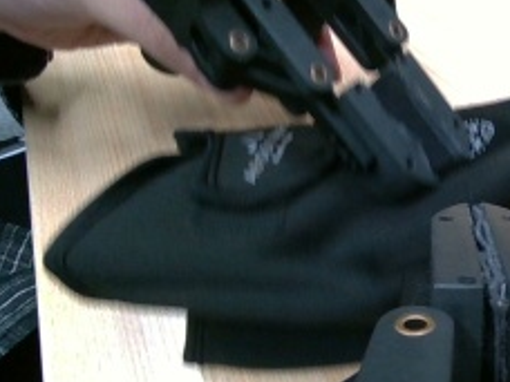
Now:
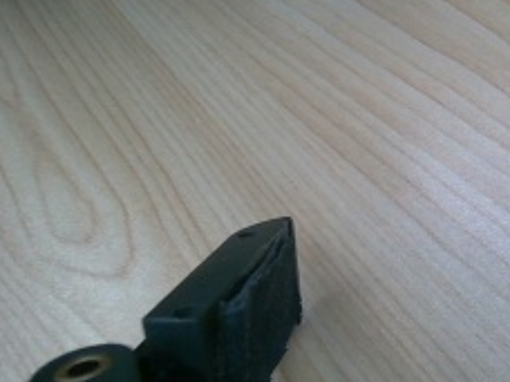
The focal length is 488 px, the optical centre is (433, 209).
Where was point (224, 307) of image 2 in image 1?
on the gripper
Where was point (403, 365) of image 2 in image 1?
out of view
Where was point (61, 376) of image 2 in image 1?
on the gripper
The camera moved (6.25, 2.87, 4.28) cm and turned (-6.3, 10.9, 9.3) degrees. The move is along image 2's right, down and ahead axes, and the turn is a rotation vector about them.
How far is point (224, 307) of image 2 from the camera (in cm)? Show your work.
Match in image 1: it moves with the camera, so can't triangulate
Estimated depth ≈ 5.8 cm
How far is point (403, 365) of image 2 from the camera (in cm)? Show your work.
Match in image 1: out of view, so can't triangulate
Estimated depth ≈ 9.8 cm
